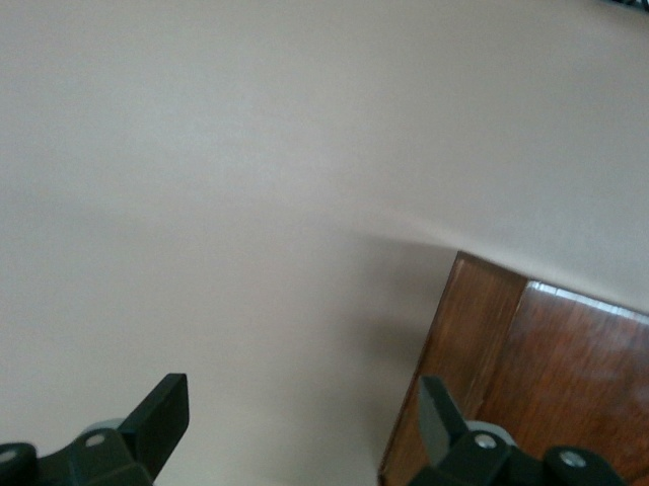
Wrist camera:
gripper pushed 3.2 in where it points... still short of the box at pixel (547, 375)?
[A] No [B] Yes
B

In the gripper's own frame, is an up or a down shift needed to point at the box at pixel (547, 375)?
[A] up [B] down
B

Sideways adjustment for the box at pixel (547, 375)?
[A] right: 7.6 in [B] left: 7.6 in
A

